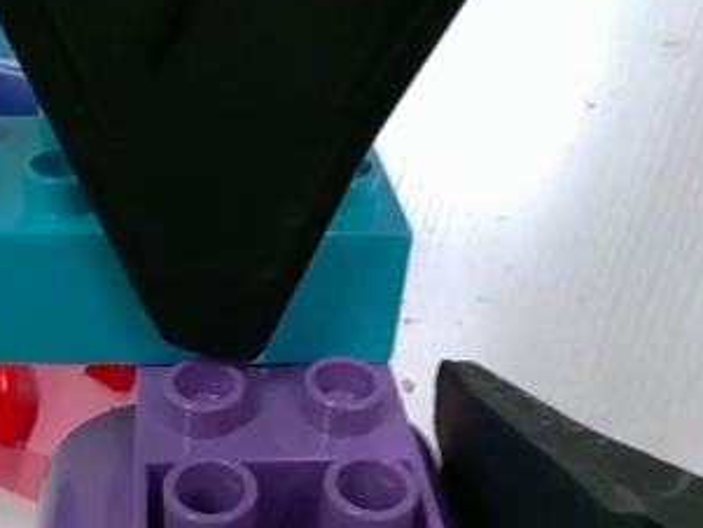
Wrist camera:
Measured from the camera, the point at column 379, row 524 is 8.9 cm away.
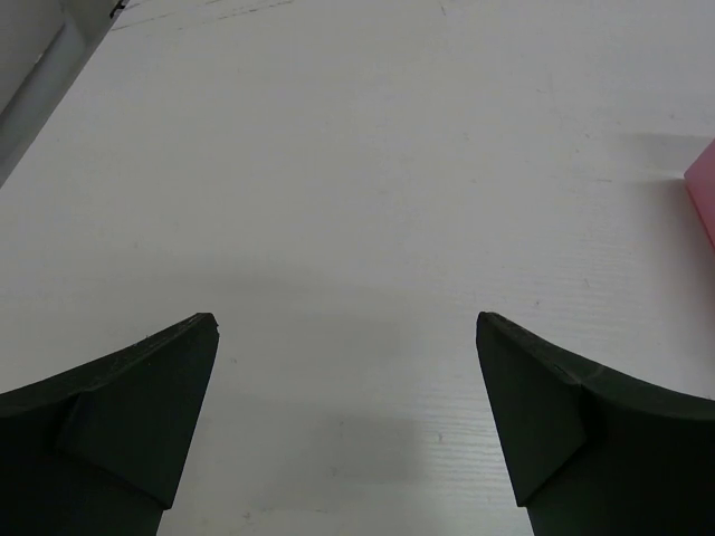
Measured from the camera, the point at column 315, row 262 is 25.1 cm away.
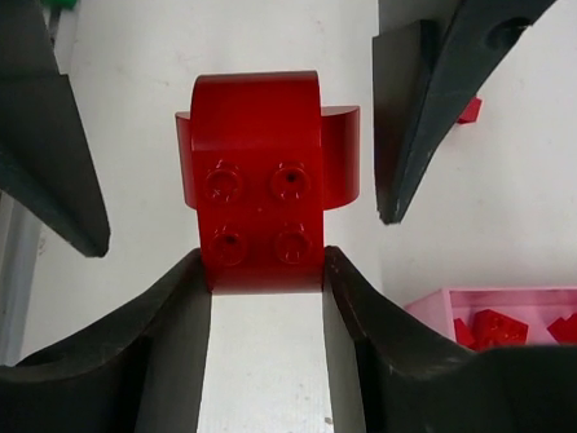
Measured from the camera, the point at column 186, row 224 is 38.2 cm away.
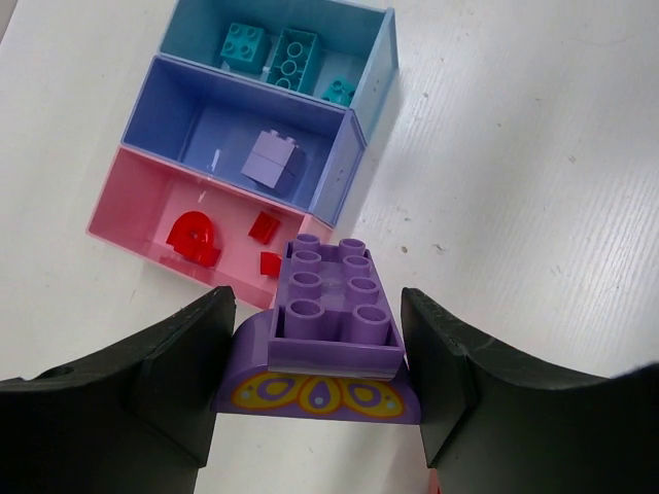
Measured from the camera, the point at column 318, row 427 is 32.8 cm away.
